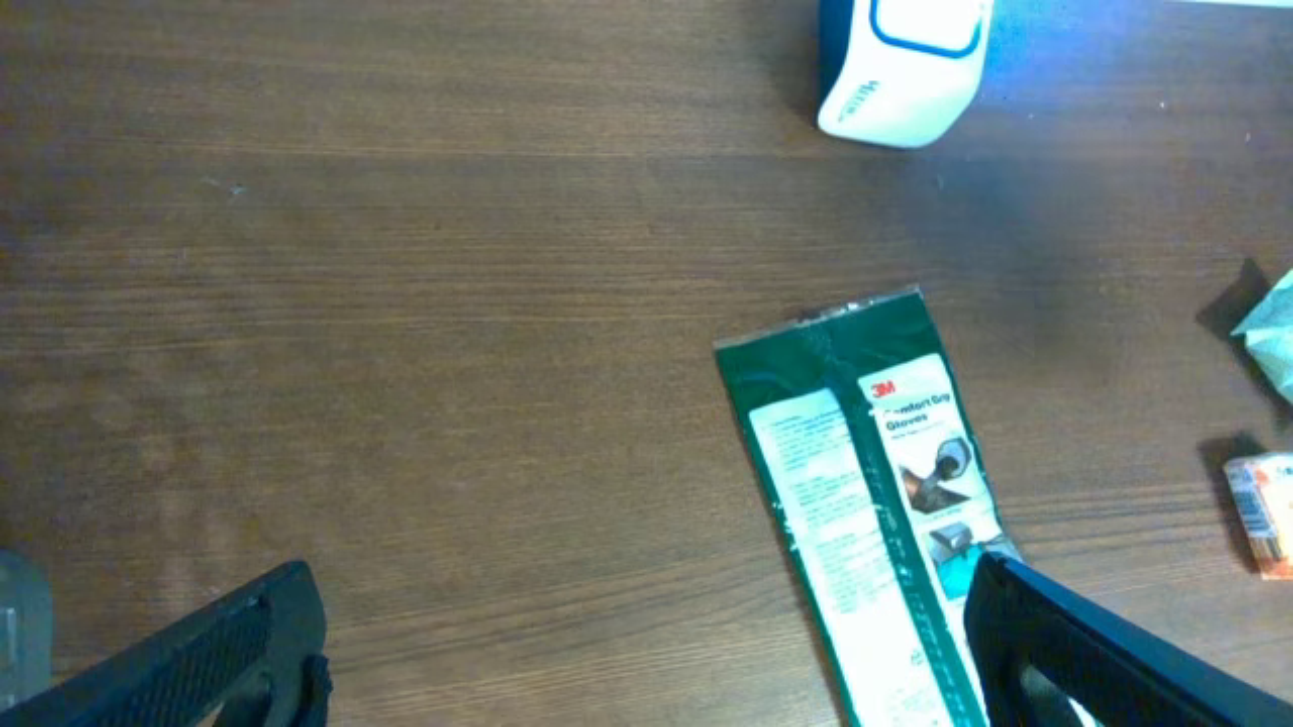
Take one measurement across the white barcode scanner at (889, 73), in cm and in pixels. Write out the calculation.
True size: about 9.4 cm
Endpoints: (823, 73), (980, 73)
Size in the image = 980 - 823 = 157 px
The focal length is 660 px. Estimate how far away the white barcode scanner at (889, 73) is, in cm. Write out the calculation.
Distance = focal length * true size / size in the image = 660 * 9.4 / 157 = 39.5 cm
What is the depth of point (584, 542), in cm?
34.1
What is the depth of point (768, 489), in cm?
36.4
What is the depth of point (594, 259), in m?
0.38
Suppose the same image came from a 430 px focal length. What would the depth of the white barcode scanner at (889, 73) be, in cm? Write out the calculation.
Distance = focal length * true size / size in the image = 430 * 9.4 / 157 = 25.7 cm
